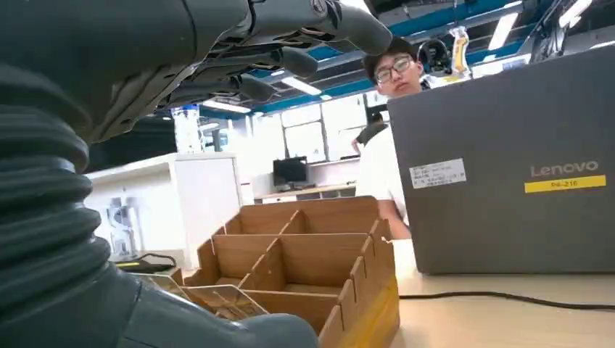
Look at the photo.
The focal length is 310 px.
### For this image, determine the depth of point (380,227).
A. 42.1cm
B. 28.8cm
B. 28.8cm

